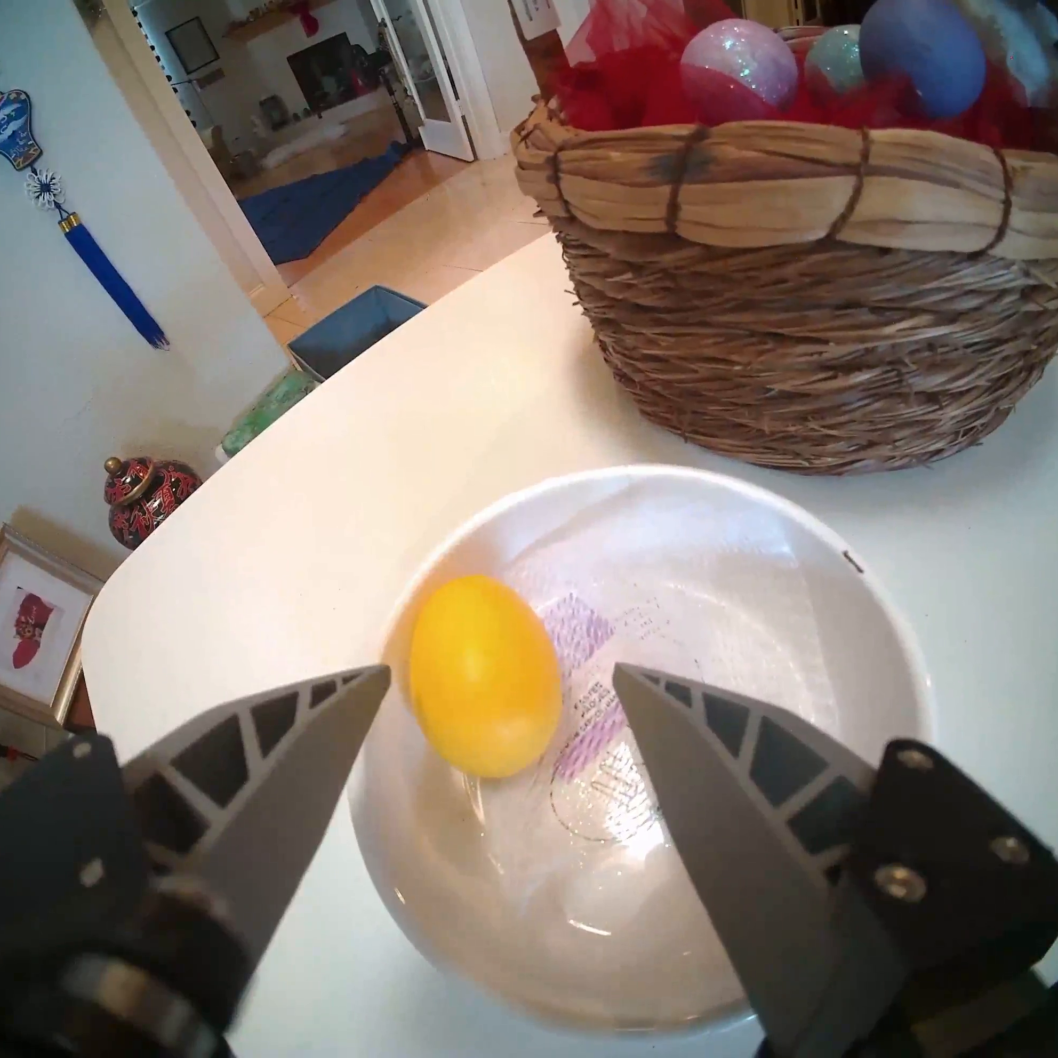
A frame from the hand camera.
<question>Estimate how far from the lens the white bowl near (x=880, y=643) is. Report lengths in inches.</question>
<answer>Approximately 5 inches.</answer>
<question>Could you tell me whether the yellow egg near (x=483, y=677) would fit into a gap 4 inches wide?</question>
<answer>Yes.</answer>
